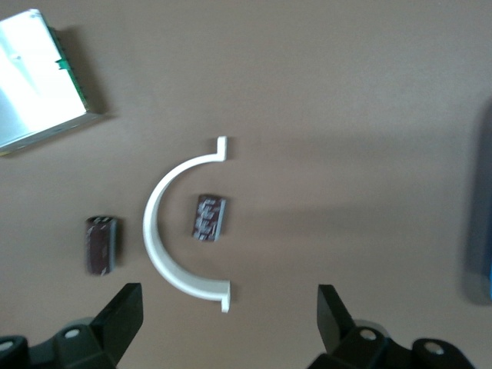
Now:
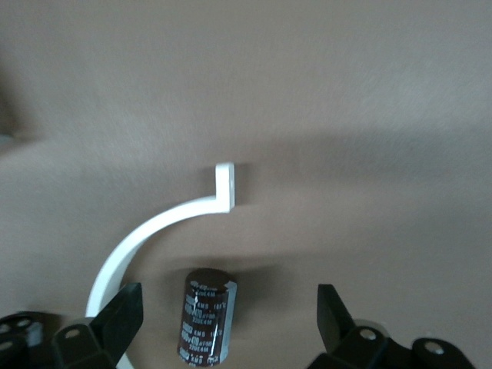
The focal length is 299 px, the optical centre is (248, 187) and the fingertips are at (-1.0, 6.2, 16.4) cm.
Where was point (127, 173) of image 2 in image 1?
[166, 139]
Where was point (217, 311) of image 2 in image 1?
[215, 211]
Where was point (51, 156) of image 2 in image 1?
[124, 127]
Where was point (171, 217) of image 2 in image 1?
[193, 162]
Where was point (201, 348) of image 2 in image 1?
[205, 231]
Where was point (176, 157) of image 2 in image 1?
[195, 132]
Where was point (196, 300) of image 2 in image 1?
[204, 206]
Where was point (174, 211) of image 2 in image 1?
[194, 159]
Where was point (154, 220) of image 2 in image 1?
[184, 164]
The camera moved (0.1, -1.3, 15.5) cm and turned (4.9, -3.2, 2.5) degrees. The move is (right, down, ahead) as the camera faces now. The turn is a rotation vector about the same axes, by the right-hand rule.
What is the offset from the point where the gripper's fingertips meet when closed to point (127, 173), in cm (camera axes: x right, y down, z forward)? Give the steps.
In image 1: (166, 139)
Lens distortion: small
Corrected for the turn = (166, 139) rotated by (-4.9, 3.2, -2.5) degrees = (183, 169)
Shift in x = 183 − 127 = 56 px
Pixels from centre = 183 − 248 = -65 px
Depth = (focal length × move right − pixels from centre × move ahead) ÷ shift = (299 × 0.1 − (-65) × 15.5) ÷ 56 = (29.9 − (-1007.5)) ÷ 56 = 1037.4 ÷ 56 = 18.5 cm
Right of the camera = (x − centre x) × depth ÷ focal length = (127 − 248) × 18.5 ÷ 299 = -7.5 cm
Down from the camera = (y − centre y) × depth ÷ focal length = (173 − 187) × 18.5 ÷ 299 = -0.9 cm
From the fingertips = (right, down, depth) − fingertips = (-7.5, -0.9, 18.5) − (-1.0, 6.2, 16.4) = (-6.5, -7.1, 2.1) cm
Is that point where the fingertips would close? no
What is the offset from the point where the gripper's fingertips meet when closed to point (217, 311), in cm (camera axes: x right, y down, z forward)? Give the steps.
In image 1: (215, 211)
Lens distortion: small
Corrected for the turn = (215, 211) rotated by (-4.9, 3.2, -2.5) degrees = (233, 238)
Shift in y = 238 − 311 = -73 px
Pixels from centre = 238 − 187 = 51 px
Depth = (focal length × move down − pixels from centre × move ahead) ÷ shift = (299 × (-1.3) − 51 × 15.5) ÷ (-73) = (-388.7 − 790.5) ÷ (-73) = -1179.2 ÷ (-73) = 16.2 cm
Right of the camera = (x − centre x) × depth ÷ focal length = (217 − 248) × 16.2 ÷ 299 = -1.7 cm
Down from the camera = (y − centre y) × depth ÷ focal length = (311 − 187) × 16.2 ÷ 299 = 6.7 cm
From the fingertips = (right, down, depth) − fingertips = (-1.7, 6.7, 16.2) − (-1.0, 6.2, 16.4) = (-0.7, 0.5, -0.2) cm
Is that point where the fingertips would close? yes
